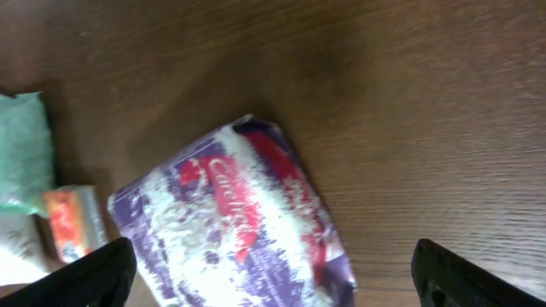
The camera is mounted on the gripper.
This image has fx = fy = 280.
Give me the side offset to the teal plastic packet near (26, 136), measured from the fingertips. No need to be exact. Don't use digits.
left twenty-three centimetres
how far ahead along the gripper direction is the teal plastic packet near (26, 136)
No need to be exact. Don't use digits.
sixteen centimetres
